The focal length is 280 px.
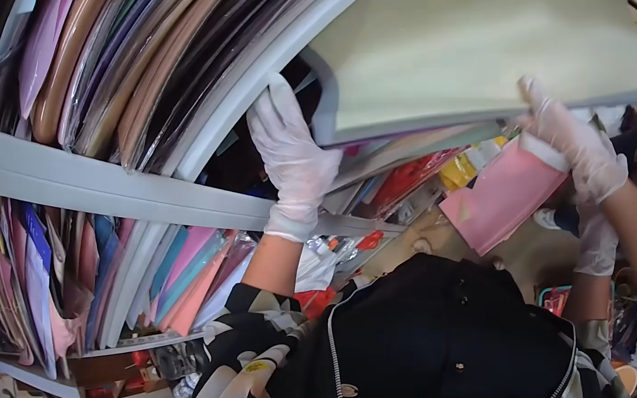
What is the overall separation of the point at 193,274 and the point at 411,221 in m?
0.98

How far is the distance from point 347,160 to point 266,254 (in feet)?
0.68

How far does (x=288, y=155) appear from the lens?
1.101ft

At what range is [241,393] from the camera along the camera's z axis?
0.574 feet

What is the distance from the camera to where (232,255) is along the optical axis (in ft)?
1.92

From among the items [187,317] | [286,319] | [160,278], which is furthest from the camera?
[187,317]

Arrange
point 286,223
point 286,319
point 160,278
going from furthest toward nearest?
point 160,278 → point 286,223 → point 286,319

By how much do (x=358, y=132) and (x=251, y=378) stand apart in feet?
0.96

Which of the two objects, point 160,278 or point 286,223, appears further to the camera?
point 160,278

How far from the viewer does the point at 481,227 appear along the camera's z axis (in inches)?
42.33

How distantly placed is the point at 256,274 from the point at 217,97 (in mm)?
221

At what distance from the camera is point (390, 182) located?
821 millimetres

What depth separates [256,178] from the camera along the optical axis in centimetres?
49.4

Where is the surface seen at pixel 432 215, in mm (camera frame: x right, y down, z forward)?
(529, 78, 1216)

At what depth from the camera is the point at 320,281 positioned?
0.88 meters

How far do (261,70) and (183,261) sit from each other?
0.47 m

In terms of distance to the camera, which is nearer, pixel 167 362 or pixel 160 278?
pixel 160 278

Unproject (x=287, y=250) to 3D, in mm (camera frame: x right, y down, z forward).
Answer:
(-40, 66, 354)

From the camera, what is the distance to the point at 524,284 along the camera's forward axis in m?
1.00

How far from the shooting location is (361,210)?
2.802 ft

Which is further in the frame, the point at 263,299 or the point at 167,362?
the point at 167,362

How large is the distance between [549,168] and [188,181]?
128.8 cm

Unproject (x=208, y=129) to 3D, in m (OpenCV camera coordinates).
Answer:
(-0.127, -0.076, 0.292)
